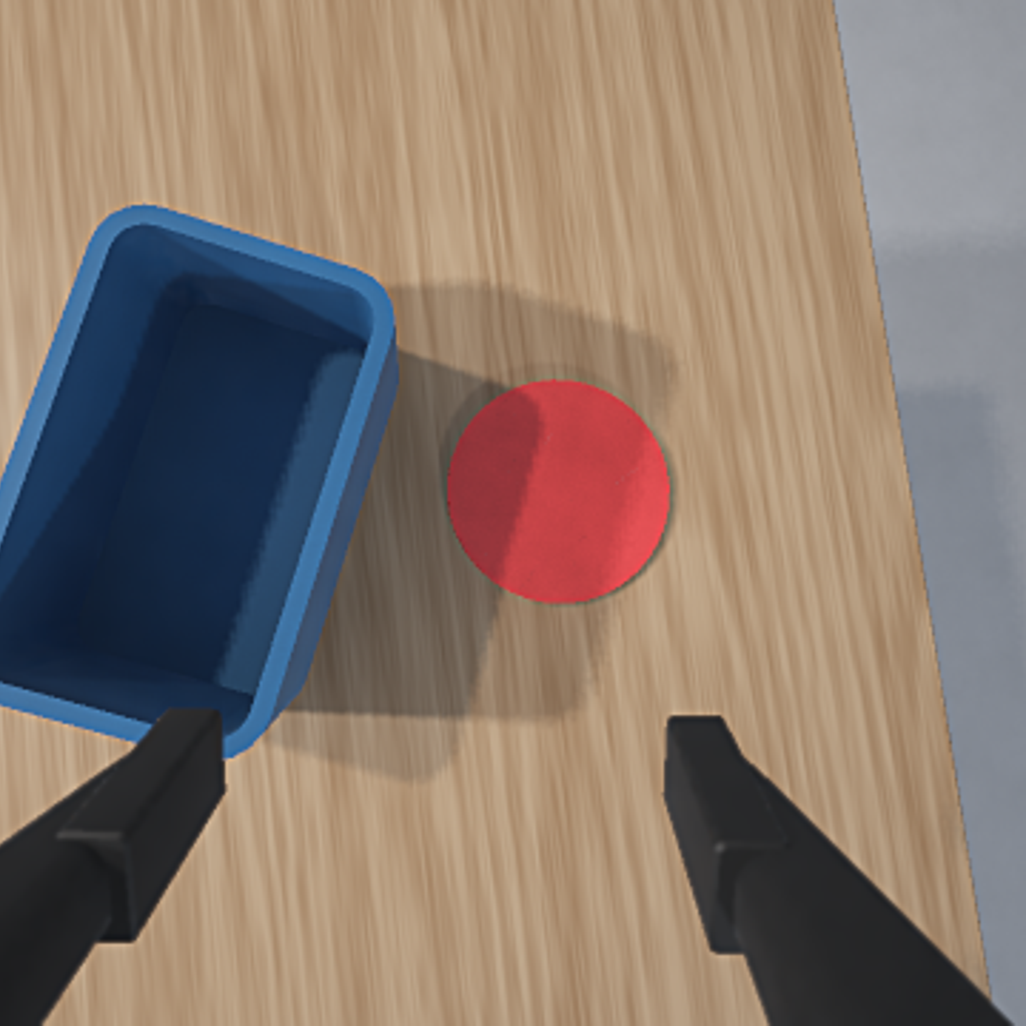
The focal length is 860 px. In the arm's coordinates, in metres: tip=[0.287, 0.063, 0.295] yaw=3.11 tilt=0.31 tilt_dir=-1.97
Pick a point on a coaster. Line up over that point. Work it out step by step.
Coaster: at (557, 491)
Where the gripper would land: (424, 631)
Error right in the picture: about 0.054 m
Error up in the picture: about 0.058 m
Picture right, in the arm's axes = (cos(yaw), sin(yaw)) = (cos(3.11), sin(3.11)) = (-1.000, 0.032)
Picture up, in the arm's axes = (-sin(yaw), cos(yaw)) = (-0.032, -1.000)
Move = error right * picture right + error up * picture up = 0.054 * (-1.000, 0.032) + 0.058 * (-0.032, -1.000) = (-0.056, -0.056) m
New position = tip + move = (0.287, 0.063) + (-0.056, -0.056) = (0.231, 0.007) m
Length of the move = sqrt((-0.056)^2 + (-0.056)^2) = 0.079 m
Lined up already (within 0.02 m)? 0.079 >= 0.02, so no
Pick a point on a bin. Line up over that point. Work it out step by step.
Bin: at (180, 483)
Where the gripper would land: (424, 631)
Error right in the picture: about -0.098 m
Error up in the picture: about 0.058 m
Picture right, in the arm's axes = (cos(yaw), sin(yaw)) = (cos(3.11), sin(3.11)) = (-1.000, 0.032)
Picture up, in the arm's axes = (-sin(yaw), cos(yaw)) = (-0.032, -1.000)
Move = error right * picture right + error up * picture up = -0.098 * (-1.000, 0.032) + 0.058 * (-0.032, -1.000) = (0.096, -0.061) m
New position = tip + move = (0.287, 0.063) + (0.096, -0.061) = (0.383, 0.002) m
Length of the move = sqrt(0.096^2 + (-0.061)^2) = 0.114 m
Lined up already (within 0.02 m)? 0.114 >= 0.02, so no
